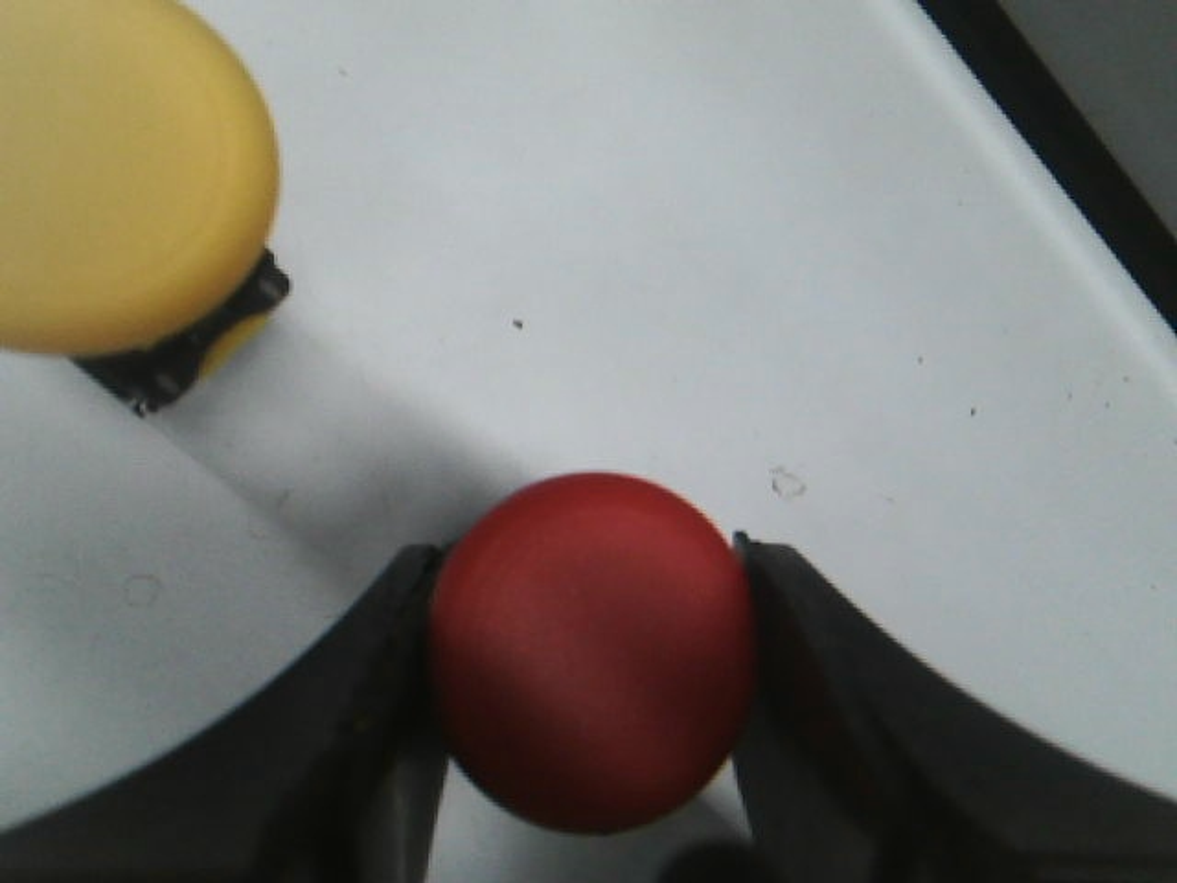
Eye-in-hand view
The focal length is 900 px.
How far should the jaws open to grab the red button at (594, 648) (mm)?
about 37 mm
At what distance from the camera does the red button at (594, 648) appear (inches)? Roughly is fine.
about 4 in
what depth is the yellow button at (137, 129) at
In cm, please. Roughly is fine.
about 8 cm
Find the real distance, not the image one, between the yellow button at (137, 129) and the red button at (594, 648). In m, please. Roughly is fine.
about 0.07 m
